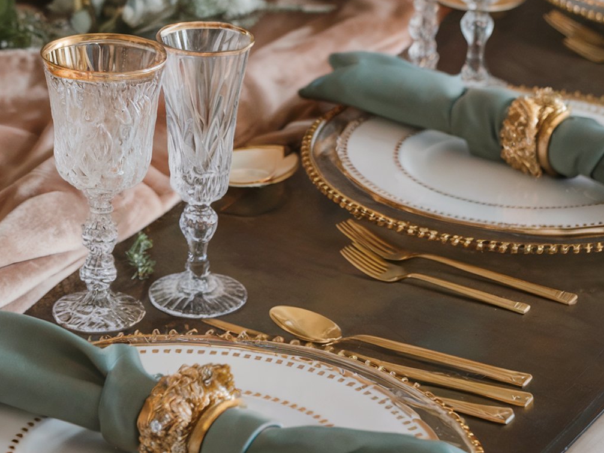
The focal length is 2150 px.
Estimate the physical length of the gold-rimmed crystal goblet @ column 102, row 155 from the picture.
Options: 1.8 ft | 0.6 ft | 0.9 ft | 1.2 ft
0.6 ft
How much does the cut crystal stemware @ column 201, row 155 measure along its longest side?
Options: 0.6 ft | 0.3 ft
0.6 ft
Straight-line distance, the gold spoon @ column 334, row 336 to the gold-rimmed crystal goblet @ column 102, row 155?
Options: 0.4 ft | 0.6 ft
0.6 ft
